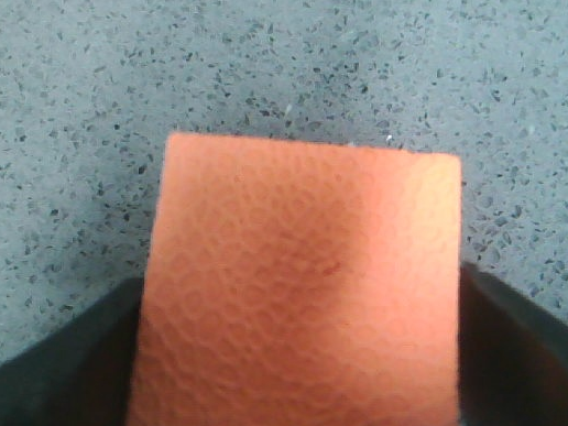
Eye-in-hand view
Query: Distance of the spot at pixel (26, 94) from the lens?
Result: The camera is separated from the spot at pixel (26, 94) by 0.178 m.
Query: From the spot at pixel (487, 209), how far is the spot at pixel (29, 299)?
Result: The actual distance between the spot at pixel (487, 209) and the spot at pixel (29, 299) is close to 0.137 m.
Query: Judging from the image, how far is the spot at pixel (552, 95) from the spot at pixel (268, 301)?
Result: distance from the spot at pixel (552, 95) to the spot at pixel (268, 301) is roughly 0.119 m
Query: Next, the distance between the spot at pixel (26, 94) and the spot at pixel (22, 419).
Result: The distance separating the spot at pixel (26, 94) and the spot at pixel (22, 419) is roughly 0.138 m.
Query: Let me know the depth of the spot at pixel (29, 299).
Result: The spot at pixel (29, 299) has a depth from the camera of 0.165 m.
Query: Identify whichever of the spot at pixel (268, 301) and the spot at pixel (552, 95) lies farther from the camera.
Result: Ranking the spot at pixel (268, 301) and the spot at pixel (552, 95) by depth, the farther comes out as the spot at pixel (552, 95).
